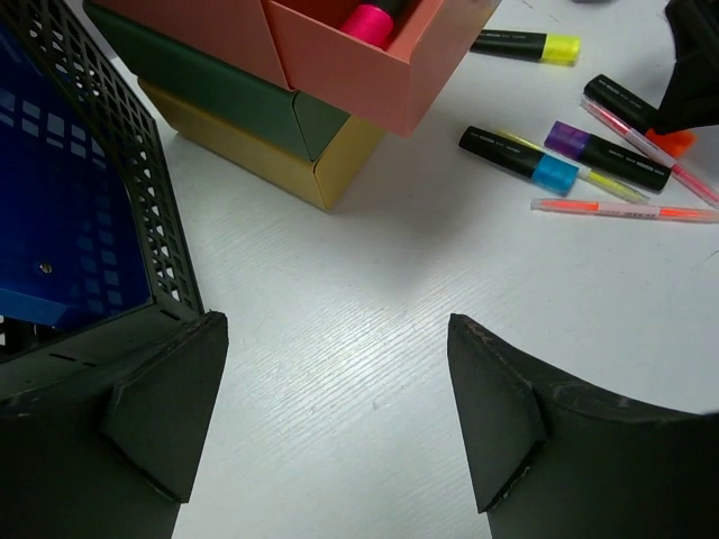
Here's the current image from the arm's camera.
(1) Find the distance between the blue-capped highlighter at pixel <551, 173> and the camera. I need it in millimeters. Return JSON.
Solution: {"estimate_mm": 381}
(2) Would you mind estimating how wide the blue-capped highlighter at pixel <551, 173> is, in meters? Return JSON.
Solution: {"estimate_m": 0.025}
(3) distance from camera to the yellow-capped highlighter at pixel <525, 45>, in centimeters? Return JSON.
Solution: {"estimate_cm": 43.8}
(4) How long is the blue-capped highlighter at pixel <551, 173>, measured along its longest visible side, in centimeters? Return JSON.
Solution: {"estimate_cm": 10.5}
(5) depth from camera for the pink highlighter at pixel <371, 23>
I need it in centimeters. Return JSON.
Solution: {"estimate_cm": 26.1}
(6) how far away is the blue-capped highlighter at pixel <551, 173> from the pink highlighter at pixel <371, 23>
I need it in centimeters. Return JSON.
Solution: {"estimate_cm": 21.1}
